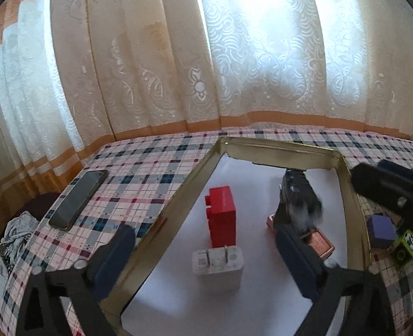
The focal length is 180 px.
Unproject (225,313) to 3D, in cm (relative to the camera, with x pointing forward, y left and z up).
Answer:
(11.2, -1.6, -12.2)

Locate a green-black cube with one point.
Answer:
(407,245)

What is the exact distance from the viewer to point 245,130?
0.41m

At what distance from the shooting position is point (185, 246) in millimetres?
175

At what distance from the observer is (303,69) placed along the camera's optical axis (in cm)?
31.2

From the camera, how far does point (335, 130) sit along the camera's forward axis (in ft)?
1.22

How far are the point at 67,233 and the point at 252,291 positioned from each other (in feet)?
0.90

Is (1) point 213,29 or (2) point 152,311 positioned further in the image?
(1) point 213,29

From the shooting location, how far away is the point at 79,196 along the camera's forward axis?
27.0 cm

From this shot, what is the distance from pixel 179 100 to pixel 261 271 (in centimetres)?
39.2

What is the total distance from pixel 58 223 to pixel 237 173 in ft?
1.05

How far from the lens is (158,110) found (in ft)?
1.40

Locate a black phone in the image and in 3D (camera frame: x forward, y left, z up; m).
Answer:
(79, 198), at (0.265, 0.237, -0.054)

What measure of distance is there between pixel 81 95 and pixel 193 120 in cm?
32.9

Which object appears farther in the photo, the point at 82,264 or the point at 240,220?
the point at 240,220

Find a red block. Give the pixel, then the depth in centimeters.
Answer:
[221,213], 13.3 centimeters

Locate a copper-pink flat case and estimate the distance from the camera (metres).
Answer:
(321, 243), 0.136 metres

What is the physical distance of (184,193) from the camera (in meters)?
0.20

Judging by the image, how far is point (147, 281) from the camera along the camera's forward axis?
138mm

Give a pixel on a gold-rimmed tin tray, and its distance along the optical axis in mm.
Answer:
(180, 193), 190 mm

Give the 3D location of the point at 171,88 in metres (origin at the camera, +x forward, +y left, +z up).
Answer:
(0.389, 0.083, 0.191)

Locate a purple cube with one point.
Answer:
(379, 231)

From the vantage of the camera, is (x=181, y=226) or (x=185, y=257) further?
(x=181, y=226)
